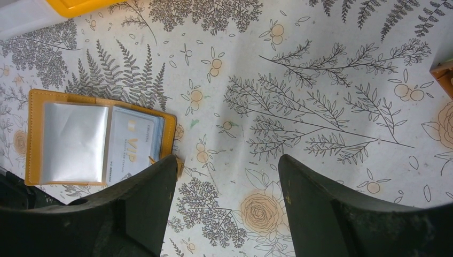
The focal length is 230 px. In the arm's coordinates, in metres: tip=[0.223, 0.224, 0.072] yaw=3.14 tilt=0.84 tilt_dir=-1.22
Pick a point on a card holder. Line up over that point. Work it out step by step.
Card holder: at (40, 96)
Going straight down, the gripper lands at: (255, 144)
Offset right in the picture ≈ -0.205 m
Offset up in the picture ≈ 0.047 m
Picture right, in the arm's axes = (cos(yaw), sin(yaw)) = (cos(3.14), sin(3.14)) = (-1.000, 0.002)
Picture up, in the arm's axes = (-sin(yaw), cos(yaw)) = (-0.002, -1.000)
Move = offset right * picture right + offset up * picture up = -0.205 * (-1.000, 0.002) + 0.047 * (-0.002, -1.000) = (0.205, -0.047) m
Target = tip + move = (0.223, 0.224) + (0.205, -0.047) = (0.428, 0.177) m
Distance to move = sqrt(0.205^2 + (-0.047)^2) = 0.210 m
Already lined up (within 0.02 m)? 0.210 >= 0.02, so no
